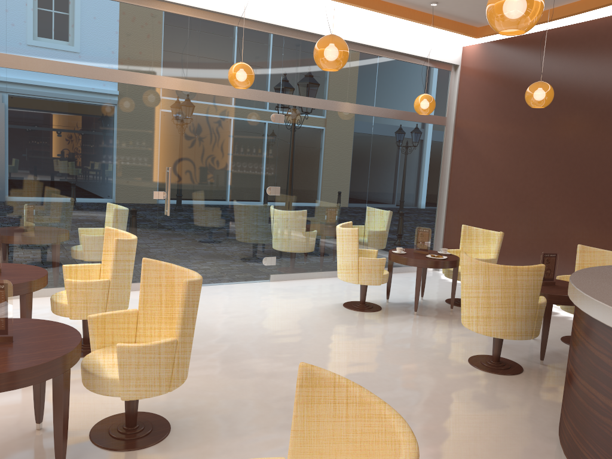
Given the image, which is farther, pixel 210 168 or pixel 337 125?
pixel 337 125

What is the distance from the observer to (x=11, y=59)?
557 centimetres

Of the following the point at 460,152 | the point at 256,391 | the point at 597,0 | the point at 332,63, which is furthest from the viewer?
the point at 460,152

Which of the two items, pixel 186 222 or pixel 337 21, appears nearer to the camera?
pixel 186 222

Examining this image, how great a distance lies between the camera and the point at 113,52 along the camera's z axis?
6092mm

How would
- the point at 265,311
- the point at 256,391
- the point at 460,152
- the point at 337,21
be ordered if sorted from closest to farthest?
the point at 256,391, the point at 265,311, the point at 337,21, the point at 460,152

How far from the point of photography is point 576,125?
7067 millimetres

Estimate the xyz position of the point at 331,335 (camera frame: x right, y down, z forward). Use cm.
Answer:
(26, 108, 538)

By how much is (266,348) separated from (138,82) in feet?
11.7

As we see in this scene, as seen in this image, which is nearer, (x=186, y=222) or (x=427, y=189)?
(x=186, y=222)

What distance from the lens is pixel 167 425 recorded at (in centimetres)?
336

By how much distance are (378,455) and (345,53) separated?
3.45m

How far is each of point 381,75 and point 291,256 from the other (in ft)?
10.1

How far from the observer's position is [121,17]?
20.0ft

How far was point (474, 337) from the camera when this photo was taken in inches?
222

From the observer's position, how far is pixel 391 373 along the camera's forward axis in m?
4.49

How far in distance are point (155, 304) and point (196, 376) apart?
93 centimetres

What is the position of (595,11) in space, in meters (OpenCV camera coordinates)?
(3.69, -2.78, 6.75)

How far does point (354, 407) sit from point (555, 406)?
300 cm

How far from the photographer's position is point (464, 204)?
28.8 ft

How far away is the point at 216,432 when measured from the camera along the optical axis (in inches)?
131

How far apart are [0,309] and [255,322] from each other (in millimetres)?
3127

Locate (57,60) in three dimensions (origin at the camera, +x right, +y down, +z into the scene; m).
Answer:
(-2.72, -1.86, 5.81)
